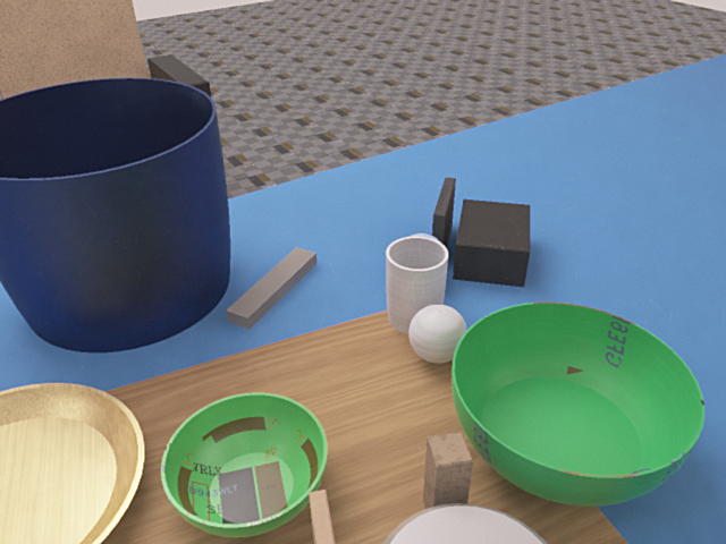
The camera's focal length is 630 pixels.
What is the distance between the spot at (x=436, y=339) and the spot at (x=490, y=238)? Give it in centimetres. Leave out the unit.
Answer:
11.9
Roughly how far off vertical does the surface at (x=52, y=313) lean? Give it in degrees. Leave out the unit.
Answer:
6
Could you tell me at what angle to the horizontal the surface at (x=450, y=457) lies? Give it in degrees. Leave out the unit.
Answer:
1
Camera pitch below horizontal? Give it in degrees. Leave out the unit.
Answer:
36
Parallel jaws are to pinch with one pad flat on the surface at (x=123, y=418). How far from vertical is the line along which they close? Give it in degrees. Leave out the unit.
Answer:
43
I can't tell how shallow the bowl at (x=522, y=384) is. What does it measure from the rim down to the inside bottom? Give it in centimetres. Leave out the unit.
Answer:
4.4
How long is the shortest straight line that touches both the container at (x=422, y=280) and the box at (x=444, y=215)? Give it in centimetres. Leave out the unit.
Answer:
4.9
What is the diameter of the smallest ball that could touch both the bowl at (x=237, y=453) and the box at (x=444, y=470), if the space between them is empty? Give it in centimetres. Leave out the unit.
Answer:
4.9
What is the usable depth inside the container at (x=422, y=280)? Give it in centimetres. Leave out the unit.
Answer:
5.2
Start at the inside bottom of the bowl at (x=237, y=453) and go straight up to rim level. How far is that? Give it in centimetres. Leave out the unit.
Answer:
2.8
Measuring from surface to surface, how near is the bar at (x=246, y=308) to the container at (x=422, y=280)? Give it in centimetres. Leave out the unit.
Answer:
7.9
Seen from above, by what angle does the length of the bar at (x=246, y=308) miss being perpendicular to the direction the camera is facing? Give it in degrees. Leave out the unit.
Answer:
62
